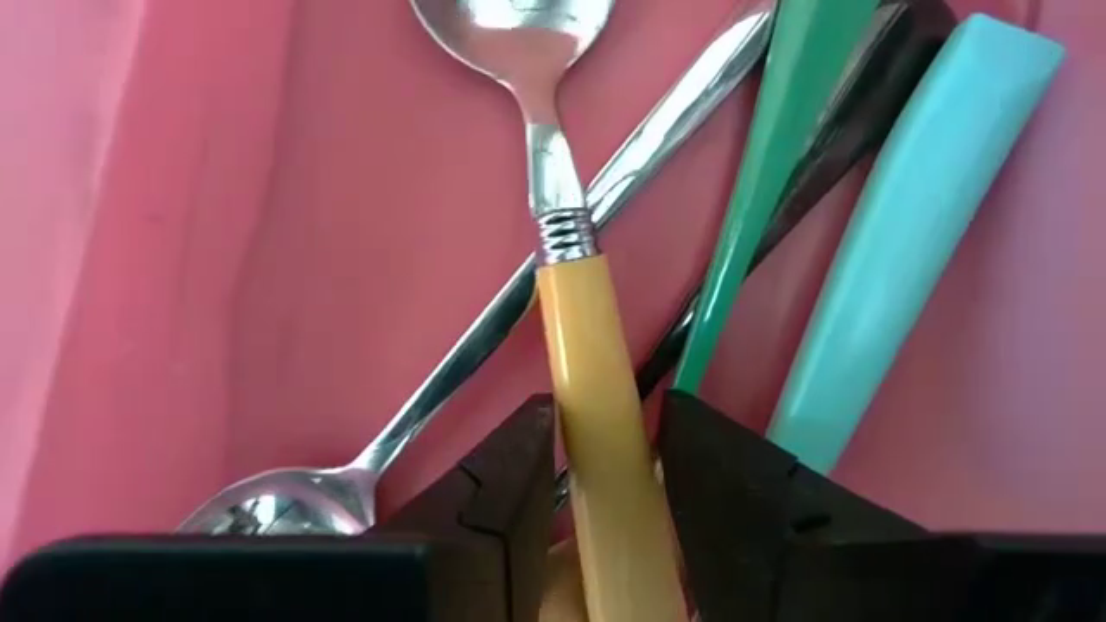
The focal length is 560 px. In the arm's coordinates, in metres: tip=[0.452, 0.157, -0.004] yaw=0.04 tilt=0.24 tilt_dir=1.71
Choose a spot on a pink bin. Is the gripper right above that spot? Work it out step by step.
Pink bin: at (209, 260)
Where the gripper would land: (609, 413)
Error right in the picture ≈ -0.081 m
Error up in the picture ≈ 0.030 m
Picture right, in the arm's axes = (cos(yaw), sin(yaw)) = (cos(0.04), sin(0.04)) = (0.999, 0.040)
Picture up, in the arm's axes = (-sin(yaw), cos(yaw)) = (-0.040, 0.999)
Move = error right × picture right + error up × picture up = -0.081 × (0.999, 0.040) + 0.030 × (-0.040, 0.999) = (-0.082, 0.027) m
New position = tip + move = (0.452, 0.157) + (-0.082, 0.027) = (0.370, 0.184) m
Length of the move = √((-0.082)² + 0.027²) = 0.086 m
Lined up (within 0.02 m)? 0.086 ≥ 0.02, so no
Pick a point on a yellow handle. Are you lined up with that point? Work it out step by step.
Yellow handle: at (579, 365)
Where the gripper would land: (609, 413)
Error right in the picture ≈ -0.006 m
Error up in the picture ≈ 0.011 m
Picture right, in the arm's axes = (cos(yaw), sin(yaw)) = (cos(0.04), sin(0.04)) = (0.999, 0.040)
Picture up, in the arm's axes = (-sin(yaw), cos(yaw)) = (-0.040, 0.999)
Move = error right × picture right + error up × picture up = -0.006 × (0.999, 0.040) + 0.011 × (-0.040, 0.999) = (-0.006, 0.011) m
New position = tip + move = (0.452, 0.157) + (-0.006, 0.011) = (0.446, 0.168) m
Length of the move = √((-0.006)² + 0.011²) = 0.013 m
Lined up (within 0.02 m)? 0.013 < 0.02, so yes
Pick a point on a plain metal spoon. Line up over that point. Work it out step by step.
Plain metal spoon: at (521, 294)
Where the gripper would land: (609, 413)
Error right in the picture ≈ -0.017 m
Error up in the picture ≈ 0.023 m
Picture right, in the arm's axes = (cos(yaw), sin(yaw)) = (cos(0.04), sin(0.04)) = (0.999, 0.040)
Picture up, in the arm's axes = (-sin(yaw), cos(yaw)) = (-0.040, 0.999)
Move = error right × picture right + error up × picture up = -0.017 × (0.999, 0.040) + 0.023 × (-0.040, 0.999) = (-0.018, 0.022) m
New position = tip + move = (0.452, 0.157) + (-0.018, 0.022) = (0.434, 0.179) m
Length of the move = √((-0.018)² + 0.022²) = 0.028 m
Lined up before the move (within 0.02 m)? 0.028 ≥ 0.02, so no
